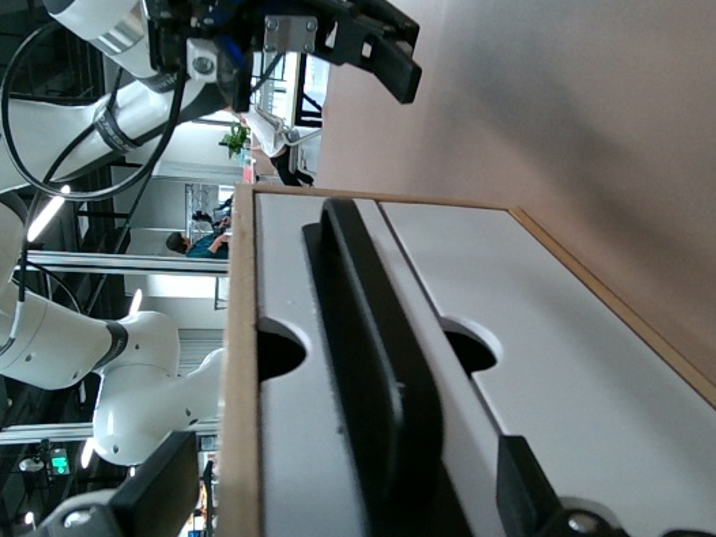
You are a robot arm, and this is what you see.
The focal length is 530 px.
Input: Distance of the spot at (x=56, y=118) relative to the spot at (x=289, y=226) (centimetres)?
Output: 33.5 centimetres.
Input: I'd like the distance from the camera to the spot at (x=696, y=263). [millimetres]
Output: 231 millimetres.
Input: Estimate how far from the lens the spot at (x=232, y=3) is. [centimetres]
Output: 32.4 centimetres.
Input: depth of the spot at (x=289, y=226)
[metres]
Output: 0.294 metres.
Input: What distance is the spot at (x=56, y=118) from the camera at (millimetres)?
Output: 496 millimetres.
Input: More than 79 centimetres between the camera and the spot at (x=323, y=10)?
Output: No.
